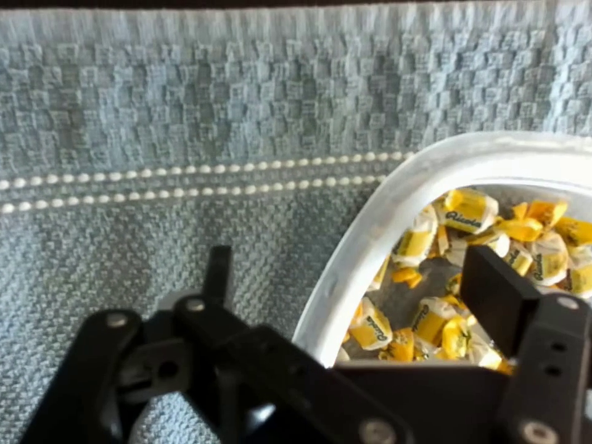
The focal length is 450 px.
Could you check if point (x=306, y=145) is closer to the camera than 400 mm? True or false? True
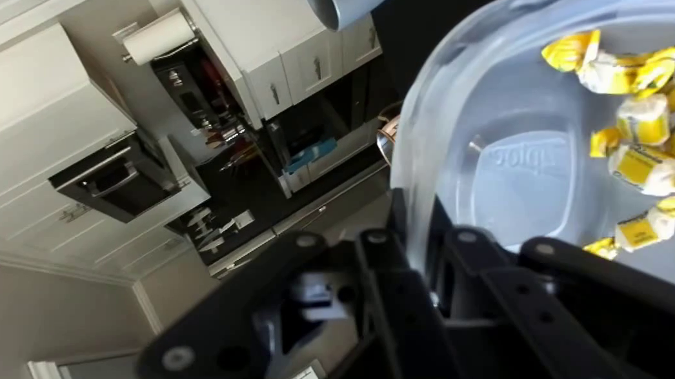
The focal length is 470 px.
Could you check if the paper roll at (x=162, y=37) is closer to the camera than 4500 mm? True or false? True
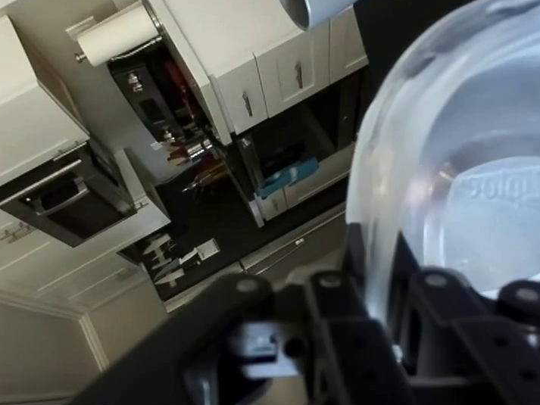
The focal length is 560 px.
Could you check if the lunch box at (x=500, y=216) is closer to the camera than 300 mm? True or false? True
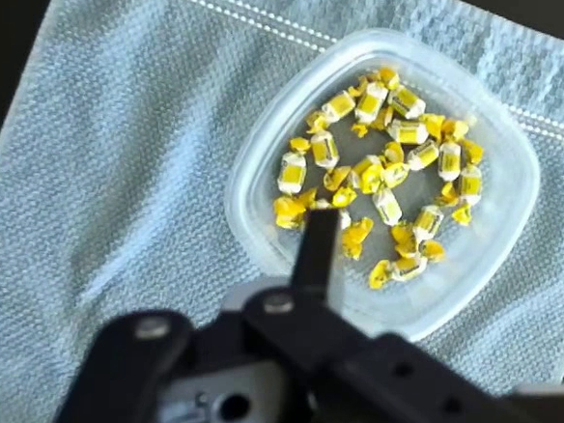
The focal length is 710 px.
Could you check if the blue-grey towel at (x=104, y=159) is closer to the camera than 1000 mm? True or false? True
